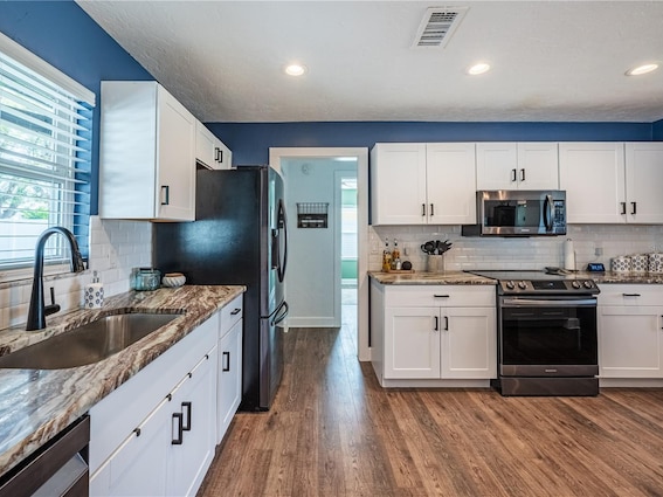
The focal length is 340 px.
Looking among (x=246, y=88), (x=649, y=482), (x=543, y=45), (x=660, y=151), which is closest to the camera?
(x=649, y=482)

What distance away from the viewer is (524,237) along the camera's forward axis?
3497mm

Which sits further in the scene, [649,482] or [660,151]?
[660,151]

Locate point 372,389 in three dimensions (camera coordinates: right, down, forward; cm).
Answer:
(33, 117, 284)

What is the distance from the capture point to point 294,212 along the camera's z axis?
4.81 m

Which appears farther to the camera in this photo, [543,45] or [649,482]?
[543,45]

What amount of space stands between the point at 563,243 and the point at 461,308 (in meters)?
1.51

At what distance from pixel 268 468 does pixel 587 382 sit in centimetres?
256

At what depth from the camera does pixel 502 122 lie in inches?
139

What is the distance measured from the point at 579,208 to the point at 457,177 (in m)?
1.15

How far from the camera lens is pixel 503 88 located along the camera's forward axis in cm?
274

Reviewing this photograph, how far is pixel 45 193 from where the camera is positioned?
1.52 meters

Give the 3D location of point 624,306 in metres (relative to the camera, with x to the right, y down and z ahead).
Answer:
(2.39, 0.48, 2.90)

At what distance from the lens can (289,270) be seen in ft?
15.8

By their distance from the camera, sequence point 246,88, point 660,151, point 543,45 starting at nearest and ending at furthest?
point 543,45 < point 246,88 < point 660,151

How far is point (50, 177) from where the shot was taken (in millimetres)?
1522

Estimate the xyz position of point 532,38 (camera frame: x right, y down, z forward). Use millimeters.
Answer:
(1175, -1235, 2061)

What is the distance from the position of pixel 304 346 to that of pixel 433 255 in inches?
70.2

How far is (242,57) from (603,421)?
135 inches

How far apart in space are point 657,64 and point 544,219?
1240mm

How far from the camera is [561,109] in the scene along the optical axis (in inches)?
126

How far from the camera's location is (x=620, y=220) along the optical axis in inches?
128

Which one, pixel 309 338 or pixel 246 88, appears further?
pixel 309 338
